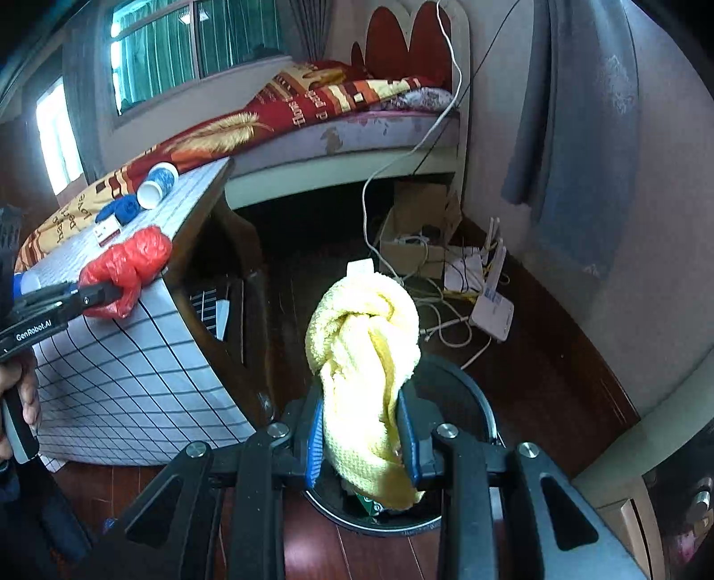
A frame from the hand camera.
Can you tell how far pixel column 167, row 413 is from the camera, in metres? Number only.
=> 0.308
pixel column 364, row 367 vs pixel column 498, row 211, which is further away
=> pixel column 498, row 211
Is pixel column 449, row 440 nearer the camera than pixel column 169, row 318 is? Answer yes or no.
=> yes
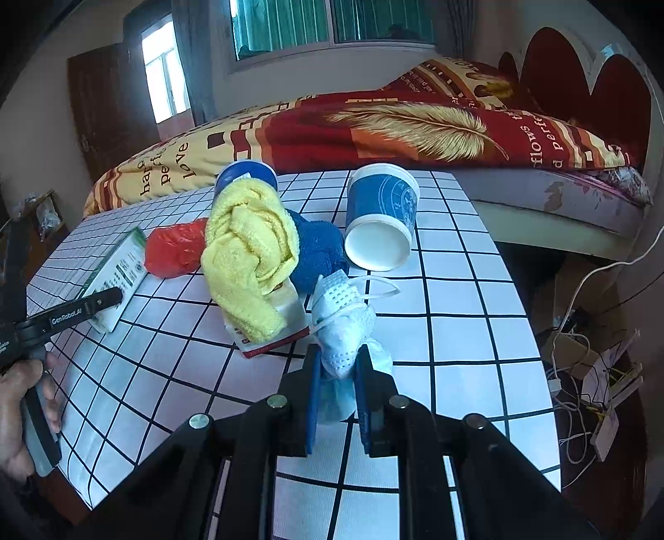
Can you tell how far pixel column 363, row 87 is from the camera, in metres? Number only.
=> 1.374
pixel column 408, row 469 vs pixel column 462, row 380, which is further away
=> pixel column 462, row 380
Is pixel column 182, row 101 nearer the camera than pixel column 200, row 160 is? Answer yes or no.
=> no
